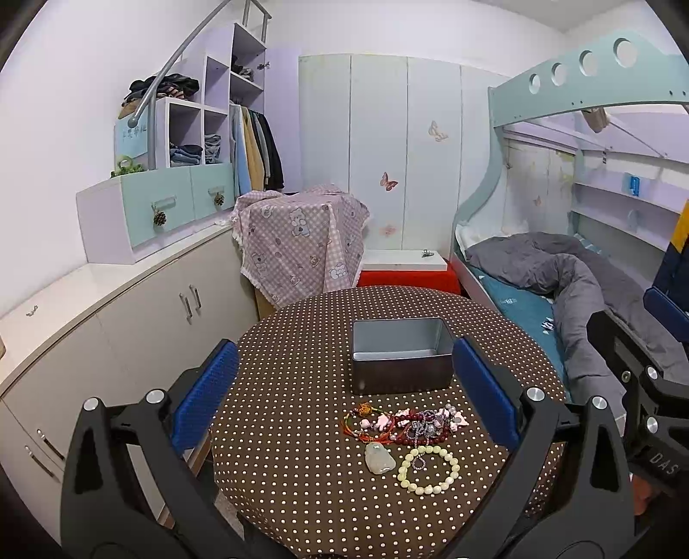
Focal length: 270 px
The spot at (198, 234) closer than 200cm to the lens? Yep.
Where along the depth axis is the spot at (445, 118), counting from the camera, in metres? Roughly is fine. Looks like 1.55m.
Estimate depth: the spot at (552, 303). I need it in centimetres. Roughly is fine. 102cm or so.
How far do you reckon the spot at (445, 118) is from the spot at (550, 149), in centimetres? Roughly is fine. 93cm
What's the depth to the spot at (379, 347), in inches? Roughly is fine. 16in, roughly.
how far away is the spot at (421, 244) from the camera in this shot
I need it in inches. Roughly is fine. It's 74in away.
